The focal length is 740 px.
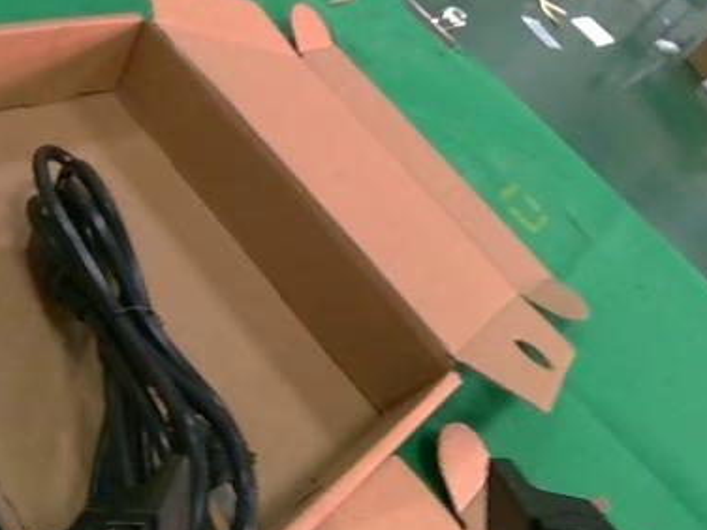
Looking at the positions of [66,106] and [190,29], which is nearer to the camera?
[66,106]

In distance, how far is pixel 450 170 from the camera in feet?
1.793

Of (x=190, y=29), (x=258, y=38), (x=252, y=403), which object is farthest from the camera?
(x=258, y=38)

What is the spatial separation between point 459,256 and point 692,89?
402.2cm

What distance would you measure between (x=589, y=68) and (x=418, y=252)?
3.215 metres

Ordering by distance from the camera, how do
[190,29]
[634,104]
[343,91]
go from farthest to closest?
[634,104], [343,91], [190,29]

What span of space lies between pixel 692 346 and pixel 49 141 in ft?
1.571

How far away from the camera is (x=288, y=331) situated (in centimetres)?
36.9

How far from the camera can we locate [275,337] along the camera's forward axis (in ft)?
1.187

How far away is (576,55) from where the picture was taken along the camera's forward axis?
3.342 m

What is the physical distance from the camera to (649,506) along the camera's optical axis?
435mm

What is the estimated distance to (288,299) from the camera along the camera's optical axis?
37.8cm

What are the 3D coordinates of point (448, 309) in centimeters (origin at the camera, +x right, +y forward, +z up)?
(4.7, 38.0, -2.2)

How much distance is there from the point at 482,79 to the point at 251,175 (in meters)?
0.376

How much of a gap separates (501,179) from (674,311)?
0.559 ft

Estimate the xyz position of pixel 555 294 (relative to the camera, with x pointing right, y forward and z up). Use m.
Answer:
(0.135, 0.510, -0.019)

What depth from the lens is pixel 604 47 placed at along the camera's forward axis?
11.921 feet

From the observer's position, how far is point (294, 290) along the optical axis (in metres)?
0.375

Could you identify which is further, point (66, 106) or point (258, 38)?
point (258, 38)

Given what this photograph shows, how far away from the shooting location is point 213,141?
1.236ft

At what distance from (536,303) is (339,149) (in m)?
0.166

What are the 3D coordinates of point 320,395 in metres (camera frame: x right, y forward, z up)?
(-0.016, 0.356, -0.061)

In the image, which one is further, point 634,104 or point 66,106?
point 634,104
